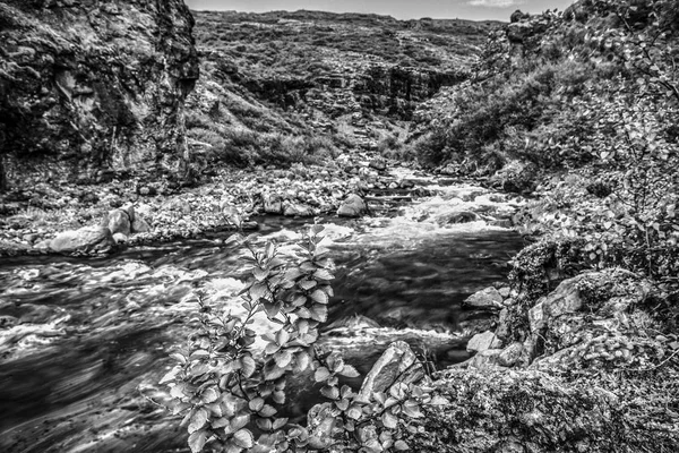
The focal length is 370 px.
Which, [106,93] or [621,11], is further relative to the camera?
[106,93]

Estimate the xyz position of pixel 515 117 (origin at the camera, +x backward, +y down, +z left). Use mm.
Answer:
(-17516, -5120, -8250)

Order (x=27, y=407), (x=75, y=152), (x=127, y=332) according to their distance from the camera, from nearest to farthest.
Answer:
(x=27, y=407), (x=127, y=332), (x=75, y=152)

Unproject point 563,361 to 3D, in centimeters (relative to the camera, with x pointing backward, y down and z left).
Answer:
(-225, 82, -135)

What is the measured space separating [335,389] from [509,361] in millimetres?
2654

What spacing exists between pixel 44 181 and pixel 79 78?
355 centimetres

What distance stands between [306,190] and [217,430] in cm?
1359

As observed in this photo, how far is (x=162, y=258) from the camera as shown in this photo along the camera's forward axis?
8.74m

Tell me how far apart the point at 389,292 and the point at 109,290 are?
211 inches

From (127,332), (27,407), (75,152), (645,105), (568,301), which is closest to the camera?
(645,105)

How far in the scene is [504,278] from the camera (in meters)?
6.90

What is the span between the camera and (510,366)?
3.38 metres

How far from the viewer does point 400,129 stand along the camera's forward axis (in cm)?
4588

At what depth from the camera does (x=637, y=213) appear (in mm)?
2492

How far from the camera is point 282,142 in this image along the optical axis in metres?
22.1

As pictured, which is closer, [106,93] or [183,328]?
[183,328]

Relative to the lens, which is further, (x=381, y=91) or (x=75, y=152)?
(x=381, y=91)

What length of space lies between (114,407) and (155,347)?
1292 millimetres

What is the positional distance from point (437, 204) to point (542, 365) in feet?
38.0

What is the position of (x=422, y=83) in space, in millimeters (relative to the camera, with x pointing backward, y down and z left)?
(-52438, -20093, -11674)

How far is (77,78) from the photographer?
11.9 metres

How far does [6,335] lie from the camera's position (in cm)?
557

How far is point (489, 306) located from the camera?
567cm
